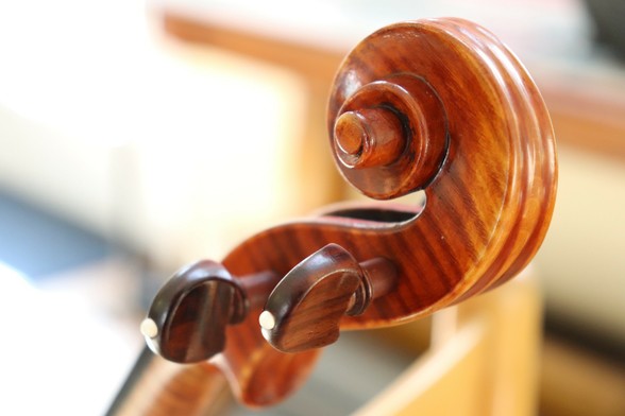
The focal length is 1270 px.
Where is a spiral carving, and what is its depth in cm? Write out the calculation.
Pixel: (390, 136)
Edges: (366, 194), (417, 75)
Apparent size = √((417 - 366)² + (194 - 75)²) = 129 px
True size ≈ 2.5 cm
Distance = focal length · true size / apparent size = 1270 · 2.5 / 129 = 24.6 cm
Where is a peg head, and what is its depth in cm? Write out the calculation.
Pixel: (193, 313)
Edges: (157, 353), (230, 275)
Apparent size = √((230 - 157)² + (353 - 275)²) = 107 px
True size ≈ 2.2 cm
Distance = focal length · true size / apparent size = 1270 · 2.2 / 107 = 26.1 cm
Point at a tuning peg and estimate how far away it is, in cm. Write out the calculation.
Pixel: (322, 297)
Edges: (263, 335), (386, 259)
Apparent size = √((386 - 263)² + (335 - 259)²) = 145 px
True size ≈ 2.7 cm
Distance = focal length · true size / apparent size = 1270 · 2.7 / 145 = 23.6 cm
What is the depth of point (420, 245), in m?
0.26
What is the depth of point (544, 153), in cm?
24.2
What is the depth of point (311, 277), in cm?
23.7
